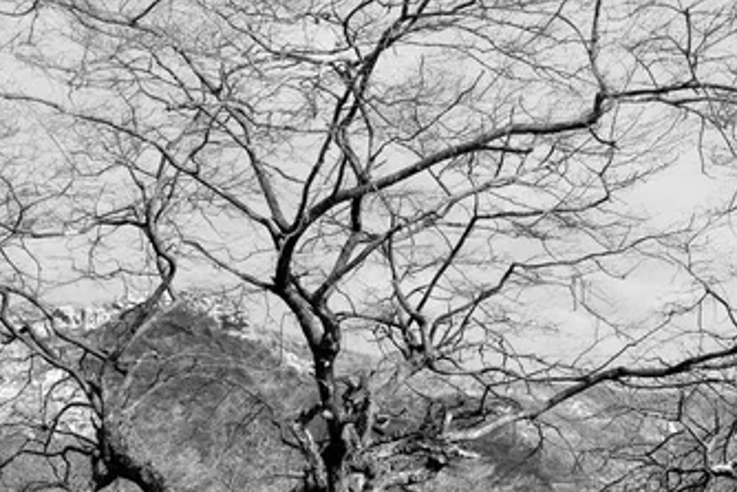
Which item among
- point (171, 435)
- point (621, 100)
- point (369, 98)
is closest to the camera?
point (621, 100)

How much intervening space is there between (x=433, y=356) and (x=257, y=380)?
16.1 ft

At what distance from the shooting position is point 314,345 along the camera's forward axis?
696 centimetres

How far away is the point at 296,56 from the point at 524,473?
870cm

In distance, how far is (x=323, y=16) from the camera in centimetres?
650

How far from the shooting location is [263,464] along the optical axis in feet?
39.2

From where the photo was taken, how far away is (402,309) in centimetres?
710

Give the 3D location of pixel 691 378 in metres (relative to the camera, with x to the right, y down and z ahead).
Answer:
(1.95, 0.80, 6.41)

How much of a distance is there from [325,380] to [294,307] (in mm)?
520

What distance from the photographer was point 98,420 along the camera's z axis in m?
7.18

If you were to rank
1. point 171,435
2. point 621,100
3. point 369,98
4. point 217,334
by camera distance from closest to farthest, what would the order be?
point 621,100
point 369,98
point 217,334
point 171,435

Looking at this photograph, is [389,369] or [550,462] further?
[550,462]

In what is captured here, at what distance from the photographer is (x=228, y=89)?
22.4ft

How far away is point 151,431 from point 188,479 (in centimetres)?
85

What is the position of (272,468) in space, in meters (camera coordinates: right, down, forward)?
(-1.06, 2.46, 11.55)

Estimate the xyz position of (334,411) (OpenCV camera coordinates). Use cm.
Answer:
(-22, 104, 660)

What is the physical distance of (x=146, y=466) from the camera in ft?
22.6

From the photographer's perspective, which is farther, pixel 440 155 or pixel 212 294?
pixel 212 294

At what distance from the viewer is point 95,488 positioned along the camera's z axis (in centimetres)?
707

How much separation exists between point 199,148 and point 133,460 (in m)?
2.25

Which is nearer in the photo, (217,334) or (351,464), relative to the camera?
(351,464)

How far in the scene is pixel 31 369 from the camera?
28.5 ft

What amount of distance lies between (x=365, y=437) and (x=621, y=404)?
1.57 meters
